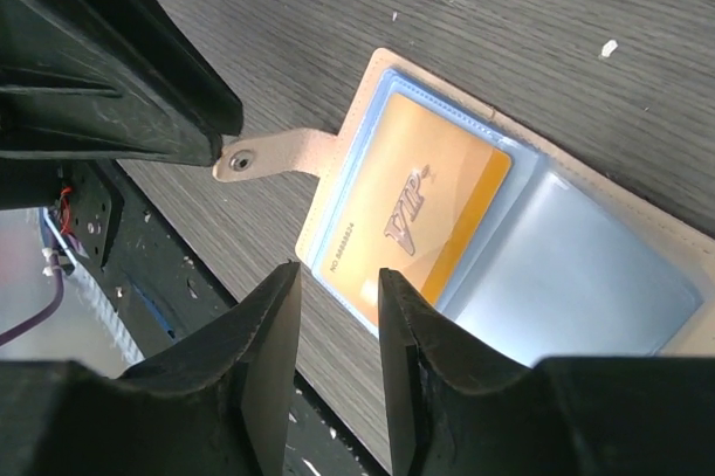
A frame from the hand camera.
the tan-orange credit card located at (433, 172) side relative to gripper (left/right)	right
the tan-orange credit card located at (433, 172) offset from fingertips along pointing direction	4.5 cm
